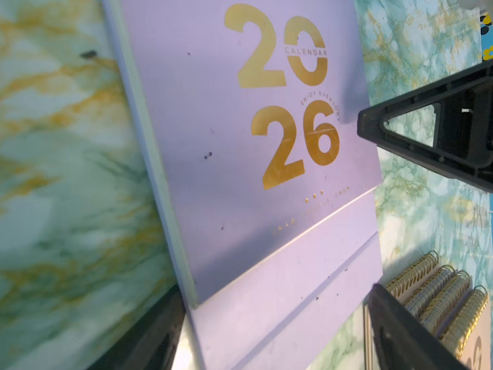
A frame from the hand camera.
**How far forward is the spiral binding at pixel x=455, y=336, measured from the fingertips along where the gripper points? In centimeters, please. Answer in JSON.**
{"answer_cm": 4.1}

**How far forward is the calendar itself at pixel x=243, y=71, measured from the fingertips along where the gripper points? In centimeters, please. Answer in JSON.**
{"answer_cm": 5.5}

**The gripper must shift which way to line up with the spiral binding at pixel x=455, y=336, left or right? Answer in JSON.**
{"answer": "right"}

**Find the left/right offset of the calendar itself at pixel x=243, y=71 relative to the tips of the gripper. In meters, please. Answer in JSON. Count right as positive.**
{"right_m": -0.014}

